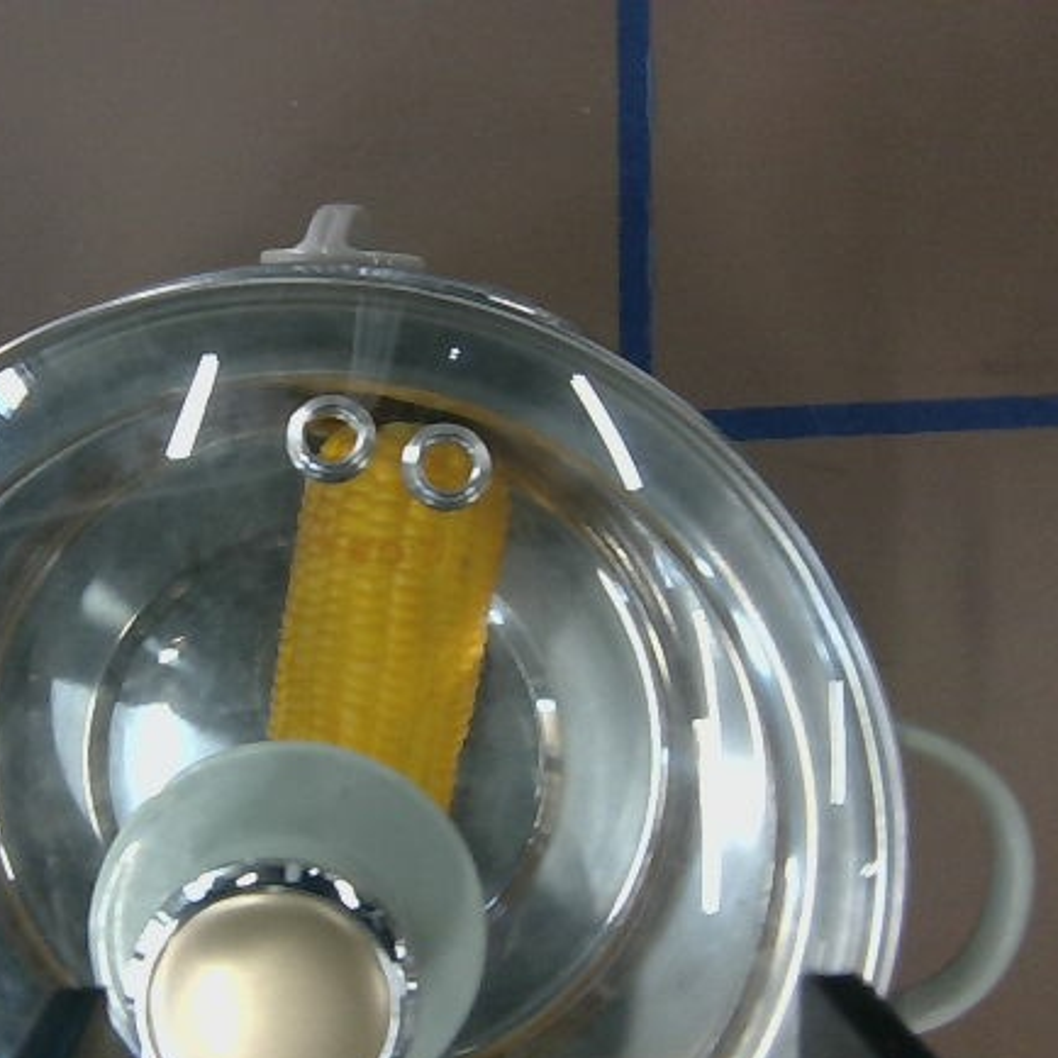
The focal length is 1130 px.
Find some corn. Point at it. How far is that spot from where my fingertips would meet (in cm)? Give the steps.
Where the fingertips would meet: pixel (447, 1001), depth ≈ 16.0 cm
Corn: pixel (391, 574), depth ≈ 26.2 cm
Ahead = object depth − fingertip depth = 26.2 − 16.0 = 10.2 cm
Right of the fingertips ≈ -0.6 cm
Down from the fingertips ≈ -6.1 cm
Total distance = √(ahead² + right² + down²) = √(10.2² + (-0.6)² + (-6.1)²) = 11.9 cm
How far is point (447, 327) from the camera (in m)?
0.222
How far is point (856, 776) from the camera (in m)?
0.225
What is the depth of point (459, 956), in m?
0.190
